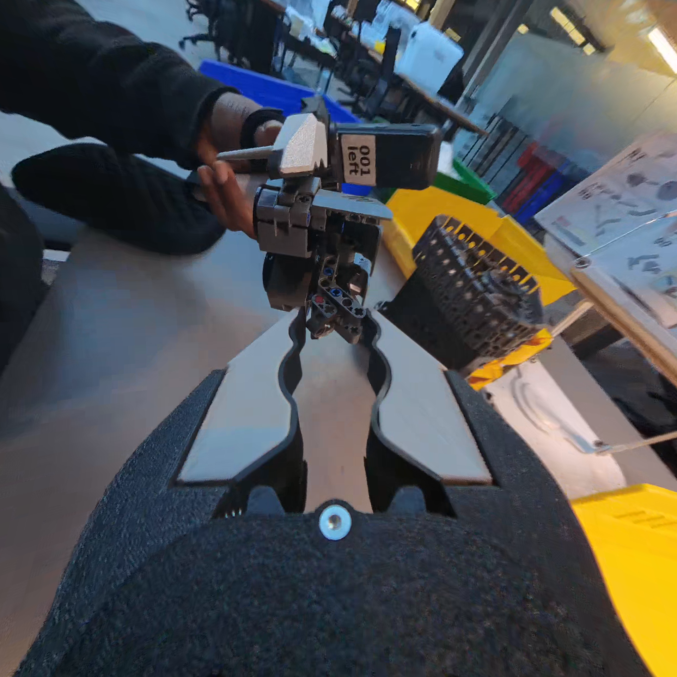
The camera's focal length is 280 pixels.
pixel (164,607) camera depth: 4.2 centimetres.
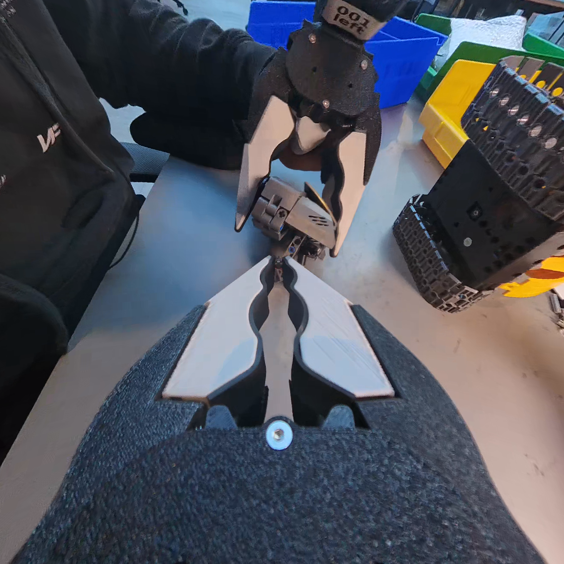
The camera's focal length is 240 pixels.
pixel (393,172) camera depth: 34.7 centimetres.
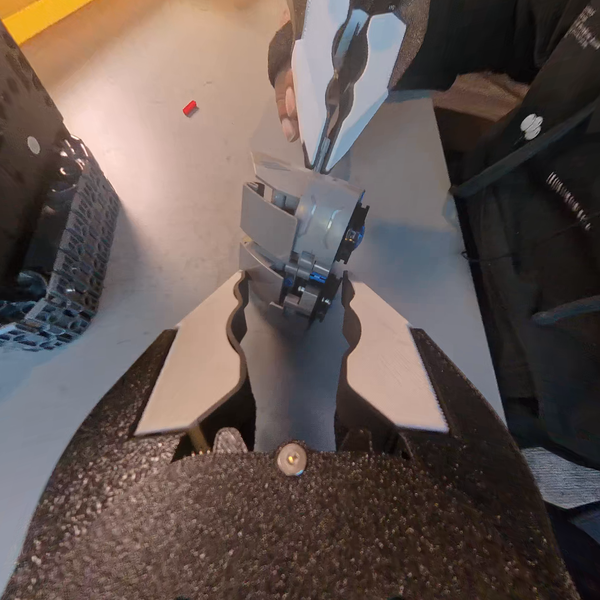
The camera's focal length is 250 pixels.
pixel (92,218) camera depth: 15.0 centimetres.
